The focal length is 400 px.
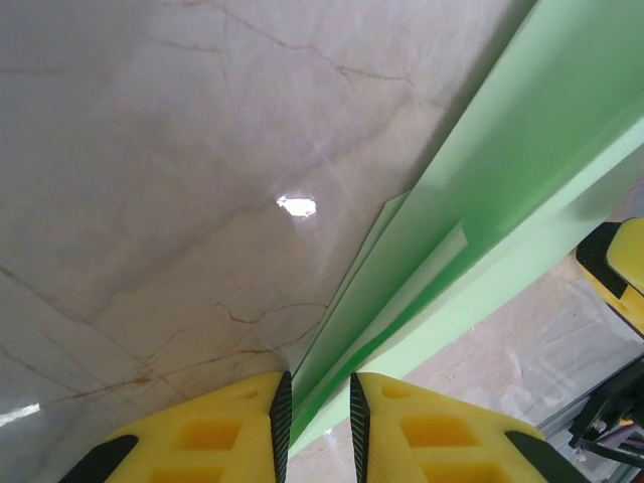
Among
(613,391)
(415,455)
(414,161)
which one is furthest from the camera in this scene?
(613,391)

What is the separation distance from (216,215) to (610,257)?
119mm

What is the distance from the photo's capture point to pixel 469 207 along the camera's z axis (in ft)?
0.298

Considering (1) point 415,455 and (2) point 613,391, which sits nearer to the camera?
(1) point 415,455

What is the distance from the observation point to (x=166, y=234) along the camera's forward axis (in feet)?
0.197

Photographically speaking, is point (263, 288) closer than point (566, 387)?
Yes

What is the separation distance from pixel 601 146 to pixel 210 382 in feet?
0.303

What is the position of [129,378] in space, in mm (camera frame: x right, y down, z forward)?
(-33, 24, 69)

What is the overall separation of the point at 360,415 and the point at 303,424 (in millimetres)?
25

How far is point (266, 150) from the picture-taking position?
6.2cm

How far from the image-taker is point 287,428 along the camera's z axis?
9.1cm

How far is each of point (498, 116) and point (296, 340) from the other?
65 millimetres

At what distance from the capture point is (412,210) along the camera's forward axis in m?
0.086

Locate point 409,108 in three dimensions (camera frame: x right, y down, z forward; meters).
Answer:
(0.017, -0.025, 0.073)

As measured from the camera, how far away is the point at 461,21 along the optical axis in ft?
0.230

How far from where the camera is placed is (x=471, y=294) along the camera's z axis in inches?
4.62

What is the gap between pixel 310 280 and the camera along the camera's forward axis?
3.20 inches
